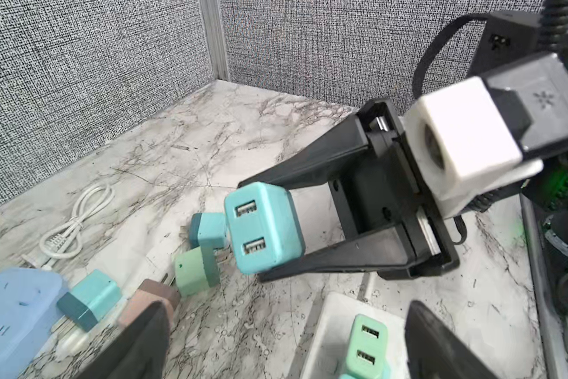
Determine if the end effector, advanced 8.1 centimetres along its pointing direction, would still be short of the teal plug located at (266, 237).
no
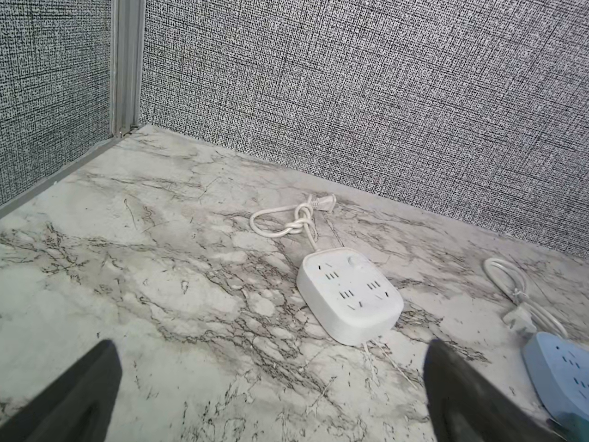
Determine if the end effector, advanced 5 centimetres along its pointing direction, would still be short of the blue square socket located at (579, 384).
yes
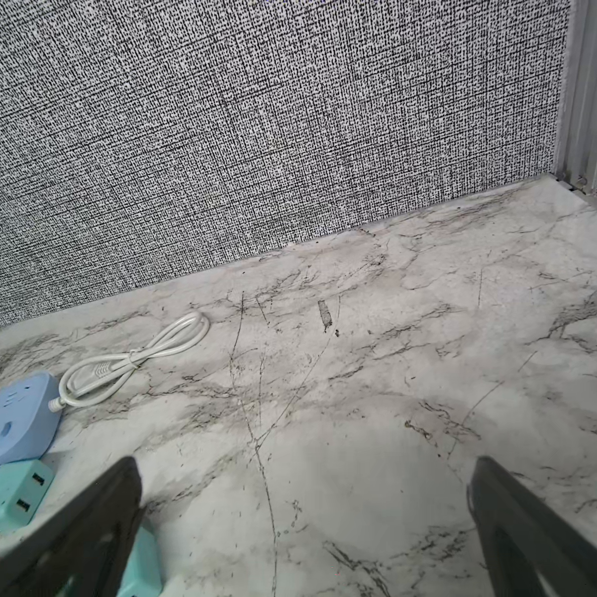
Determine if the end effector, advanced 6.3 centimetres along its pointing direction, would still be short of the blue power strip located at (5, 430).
yes
